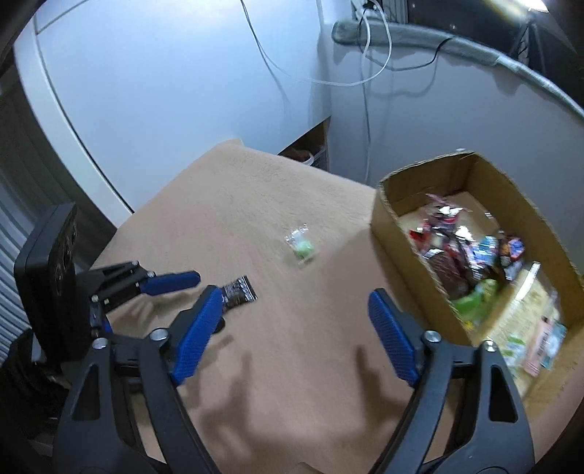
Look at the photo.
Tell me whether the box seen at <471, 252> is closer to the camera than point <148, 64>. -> yes
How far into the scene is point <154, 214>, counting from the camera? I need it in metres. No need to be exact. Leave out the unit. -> 0.30
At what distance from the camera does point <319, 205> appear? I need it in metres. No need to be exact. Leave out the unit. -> 0.26
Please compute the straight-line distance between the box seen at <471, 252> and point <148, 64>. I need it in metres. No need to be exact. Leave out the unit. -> 0.46
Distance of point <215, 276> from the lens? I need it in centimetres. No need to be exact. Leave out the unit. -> 22
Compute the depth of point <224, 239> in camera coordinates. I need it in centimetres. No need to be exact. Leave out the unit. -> 25
